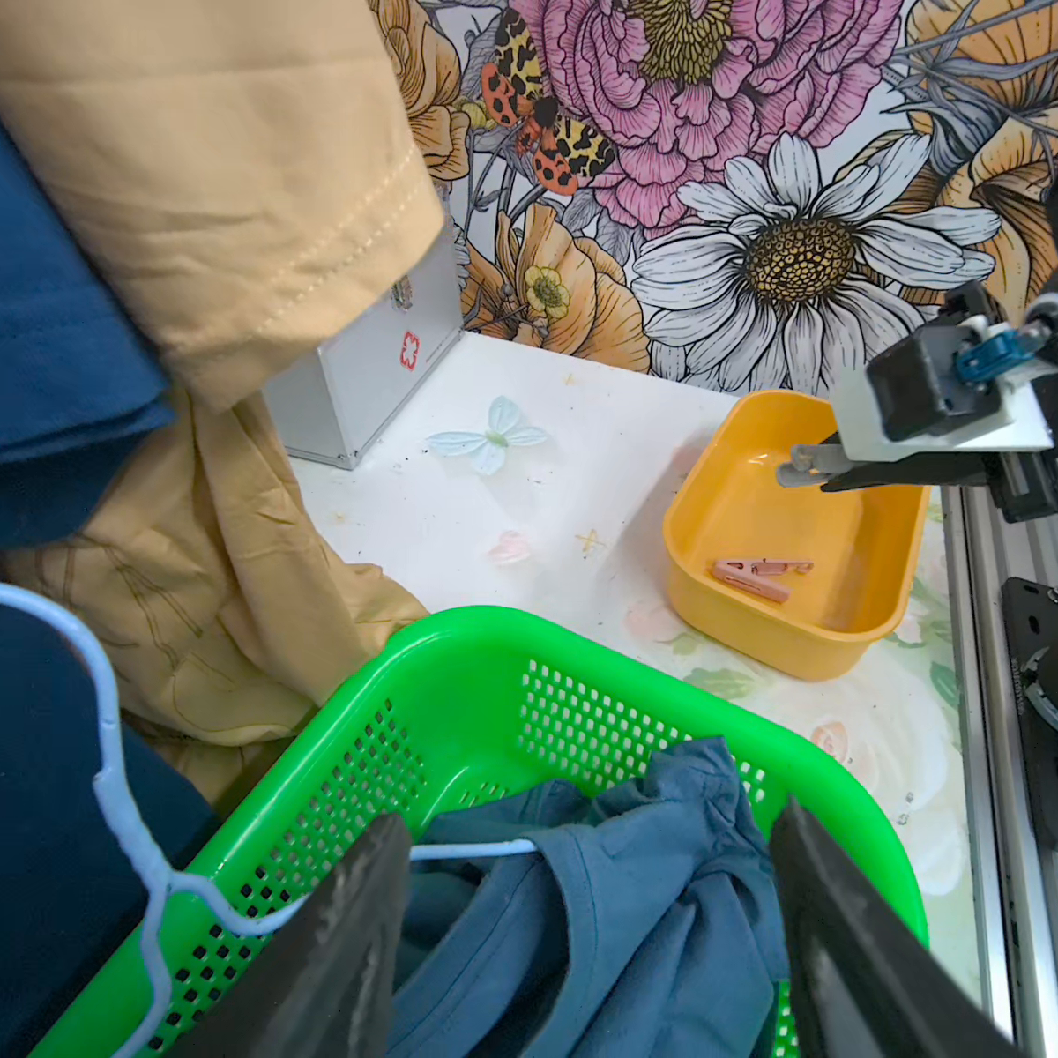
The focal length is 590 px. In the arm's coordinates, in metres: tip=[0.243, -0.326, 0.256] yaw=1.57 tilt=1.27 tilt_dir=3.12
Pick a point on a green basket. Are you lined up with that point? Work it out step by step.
Green basket: pixel (489, 703)
Spot straight below the gripper: (576, 1022)
Gap right in the picture ≈ -0.051 m
Gap up in the picture ≈ 0.139 m
Picture right, in the arm's axes = (cos(yaw), sin(yaw)) = (cos(1.57), sin(1.57)) = (0.001, 1.000)
Picture up, in the arm's axes = (-sin(yaw), cos(yaw)) = (-1.000, 0.001)
Move = gap right · picture right + gap up · picture up = -0.051 · (0.001, 1.000) + 0.139 · (-1.000, 0.001) = (-0.139, -0.051) m
Target = tip + move = (0.243, -0.326) + (-0.139, -0.051) = (0.104, -0.377) m
Distance to move = √((-0.139)² + (-0.051)²) = 0.148 m
Lined up (within 0.02 m)? 0.148 ≥ 0.02, so no
